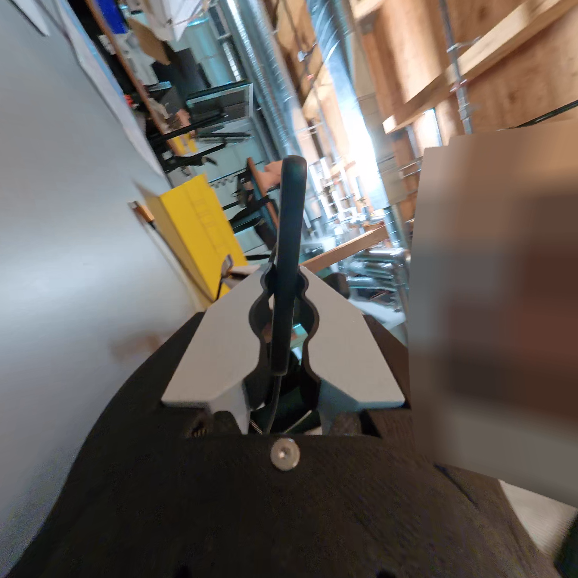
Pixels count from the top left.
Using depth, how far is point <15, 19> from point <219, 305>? 0.364 meters.
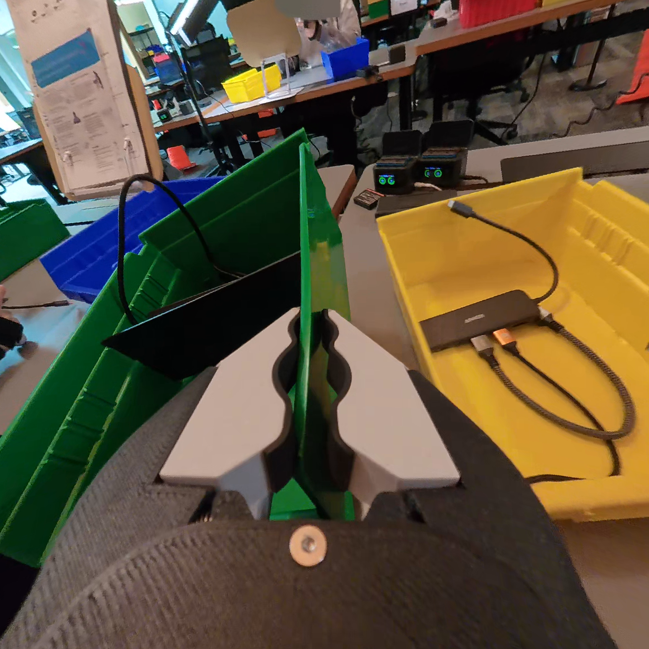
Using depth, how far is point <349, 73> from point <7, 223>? 1.655 meters.
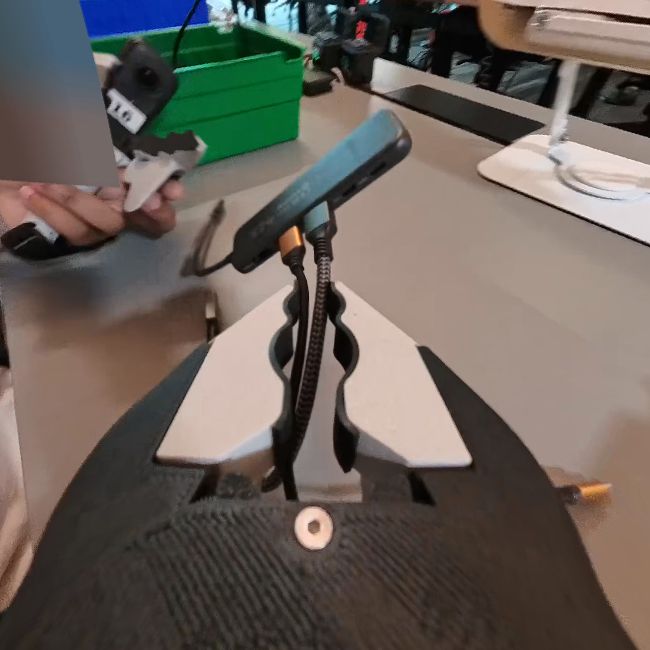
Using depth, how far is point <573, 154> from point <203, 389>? 0.521 meters.
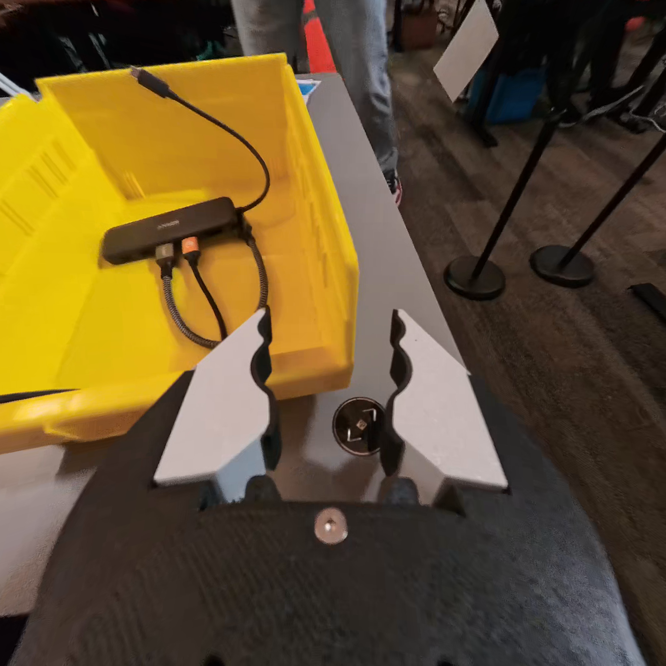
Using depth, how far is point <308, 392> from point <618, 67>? 4.108 meters.
